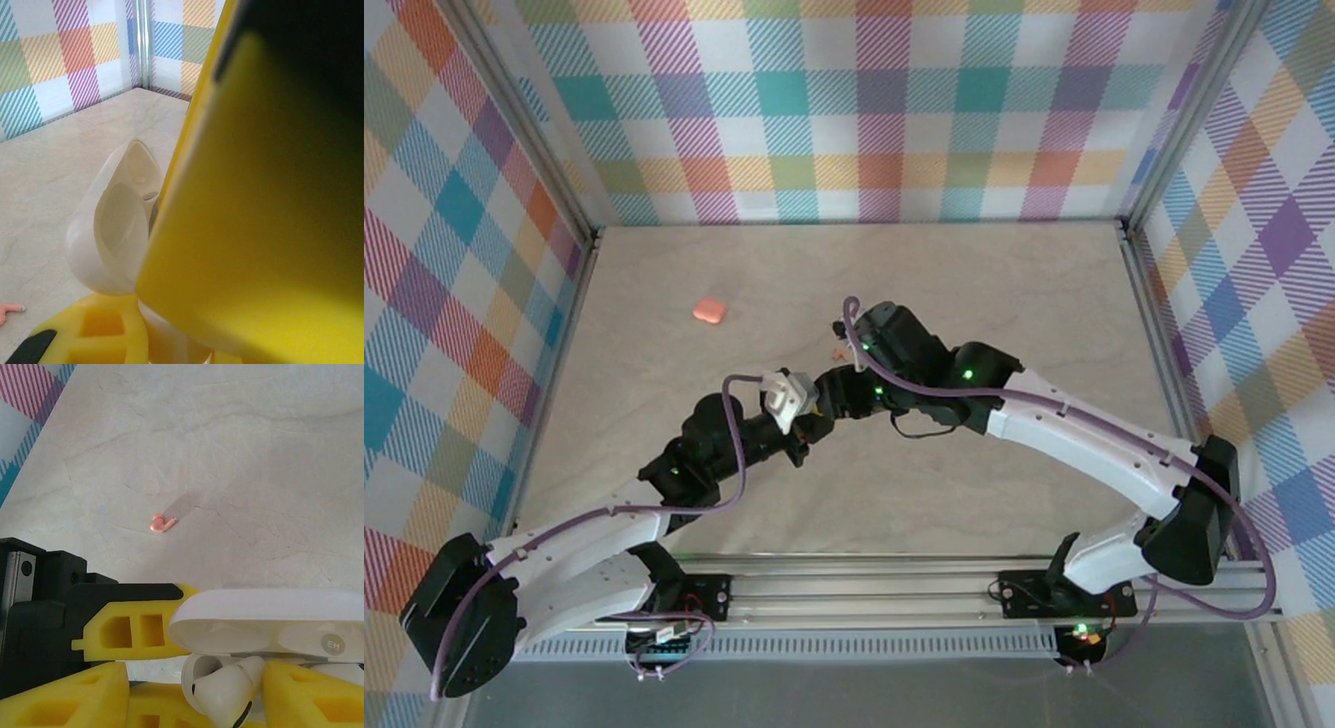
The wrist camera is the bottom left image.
How big is the gap between the gripper tips and the white charging case located at (286, 633)?
Answer: 0.03 metres.
Determine whether the white earbud located at (220, 690) is within 0.02 metres of the end-effector fingertips. Yes or no?
Answer: Yes.
